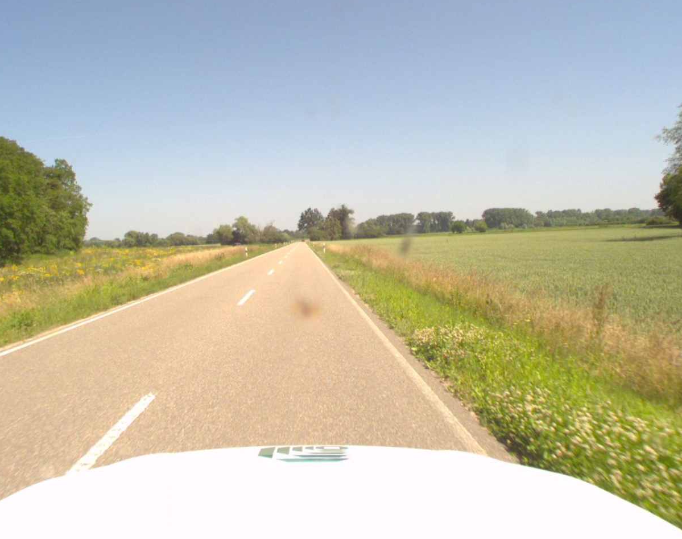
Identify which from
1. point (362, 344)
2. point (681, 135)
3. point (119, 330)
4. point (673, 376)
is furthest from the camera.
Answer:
point (681, 135)

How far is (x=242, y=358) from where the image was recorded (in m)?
7.15

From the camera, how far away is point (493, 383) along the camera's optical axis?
5622mm

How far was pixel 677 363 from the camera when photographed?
18.7ft

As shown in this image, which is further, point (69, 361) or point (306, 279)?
point (306, 279)

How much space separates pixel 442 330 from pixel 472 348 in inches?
39.4

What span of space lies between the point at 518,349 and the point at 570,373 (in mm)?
1088

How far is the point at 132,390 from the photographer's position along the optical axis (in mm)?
5672

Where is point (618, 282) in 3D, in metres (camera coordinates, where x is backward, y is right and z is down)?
(-18.68, 8.76, 0.35)

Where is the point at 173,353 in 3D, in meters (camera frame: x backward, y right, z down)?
(-7.56, -2.37, 1.14)

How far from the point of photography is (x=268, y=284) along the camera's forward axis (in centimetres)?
1923

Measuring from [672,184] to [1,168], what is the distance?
73813mm

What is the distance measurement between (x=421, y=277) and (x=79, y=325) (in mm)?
9523

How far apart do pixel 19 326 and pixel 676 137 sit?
75.2m

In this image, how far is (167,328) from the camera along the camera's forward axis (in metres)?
9.66

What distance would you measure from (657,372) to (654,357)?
0.17 metres

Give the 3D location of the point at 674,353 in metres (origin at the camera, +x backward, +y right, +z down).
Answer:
(-5.77, 3.21, 0.79)

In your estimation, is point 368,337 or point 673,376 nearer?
point 673,376

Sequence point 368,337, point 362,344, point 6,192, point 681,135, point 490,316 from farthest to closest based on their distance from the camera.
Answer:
point 681,135 > point 6,192 > point 490,316 > point 368,337 > point 362,344

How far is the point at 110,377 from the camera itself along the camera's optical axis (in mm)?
6180

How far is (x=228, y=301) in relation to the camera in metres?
14.2

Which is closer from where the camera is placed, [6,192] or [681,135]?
[6,192]

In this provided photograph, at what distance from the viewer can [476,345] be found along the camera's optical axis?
6175mm
